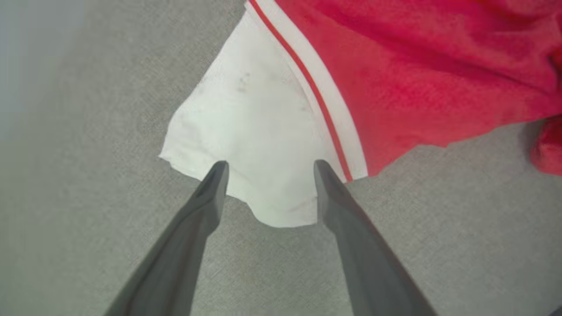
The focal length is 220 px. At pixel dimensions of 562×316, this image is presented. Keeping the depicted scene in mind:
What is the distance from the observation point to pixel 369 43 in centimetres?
12.7

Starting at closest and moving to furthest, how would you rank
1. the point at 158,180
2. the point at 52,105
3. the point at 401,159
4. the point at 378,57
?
the point at 378,57 < the point at 401,159 < the point at 158,180 < the point at 52,105

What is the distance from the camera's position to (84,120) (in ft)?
0.600

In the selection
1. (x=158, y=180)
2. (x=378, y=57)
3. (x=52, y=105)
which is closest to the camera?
(x=378, y=57)

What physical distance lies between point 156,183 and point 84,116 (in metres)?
0.094

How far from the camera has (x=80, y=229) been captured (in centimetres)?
18.7

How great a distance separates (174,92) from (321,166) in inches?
5.23

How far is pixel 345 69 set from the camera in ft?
0.431

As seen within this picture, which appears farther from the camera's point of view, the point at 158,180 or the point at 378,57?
the point at 158,180

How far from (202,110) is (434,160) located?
17.0 centimetres

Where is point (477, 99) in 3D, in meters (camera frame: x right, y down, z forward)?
(0.106, -0.027, 0.111)

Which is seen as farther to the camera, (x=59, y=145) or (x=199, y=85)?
(x=59, y=145)

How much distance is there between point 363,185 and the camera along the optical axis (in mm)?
153

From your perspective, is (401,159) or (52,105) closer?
(401,159)

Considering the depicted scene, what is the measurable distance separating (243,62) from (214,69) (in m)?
0.023

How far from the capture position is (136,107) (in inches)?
6.75

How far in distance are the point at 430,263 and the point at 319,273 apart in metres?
0.084

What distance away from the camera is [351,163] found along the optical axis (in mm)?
136

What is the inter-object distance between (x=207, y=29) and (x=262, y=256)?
0.588 feet

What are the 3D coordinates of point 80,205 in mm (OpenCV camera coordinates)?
(-181, 50, 186)

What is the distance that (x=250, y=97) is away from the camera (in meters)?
0.153

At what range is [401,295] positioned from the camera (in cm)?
5.0

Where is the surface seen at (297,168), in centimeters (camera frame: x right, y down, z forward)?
(1.2, 1.3, 14.8)
